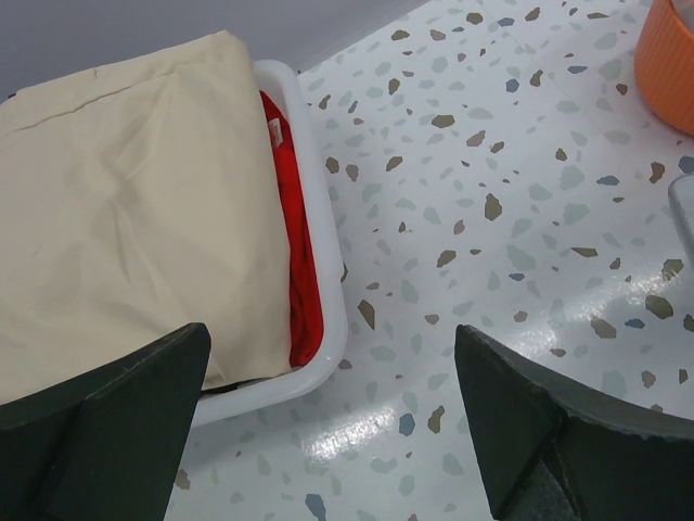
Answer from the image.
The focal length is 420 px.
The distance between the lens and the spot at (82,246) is 10 inches.
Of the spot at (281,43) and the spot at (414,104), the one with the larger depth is the spot at (281,43).
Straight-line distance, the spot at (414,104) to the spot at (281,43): 7 inches.
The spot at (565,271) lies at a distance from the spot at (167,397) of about 12 inches.
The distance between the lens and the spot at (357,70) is 18 inches.
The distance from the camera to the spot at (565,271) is 13 inches.
